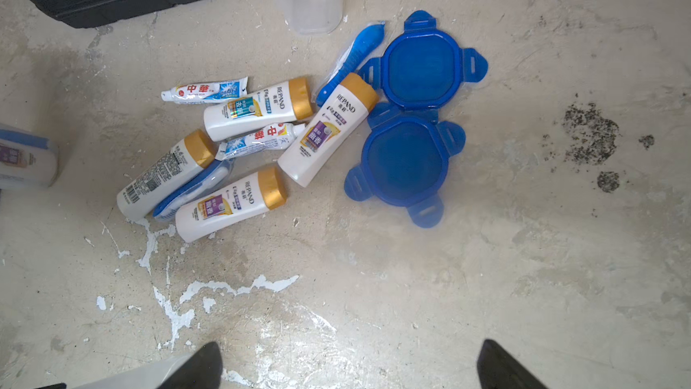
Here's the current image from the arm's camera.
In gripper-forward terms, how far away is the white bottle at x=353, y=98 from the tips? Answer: ~9.0 inches
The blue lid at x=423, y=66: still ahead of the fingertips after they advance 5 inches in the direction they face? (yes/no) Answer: yes
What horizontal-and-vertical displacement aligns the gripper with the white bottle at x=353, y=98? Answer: right: 0.2 inches, up: 2.0 inches
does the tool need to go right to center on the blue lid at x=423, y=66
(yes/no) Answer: yes
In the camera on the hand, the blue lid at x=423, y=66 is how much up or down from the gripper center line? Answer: up: 3.0 inches
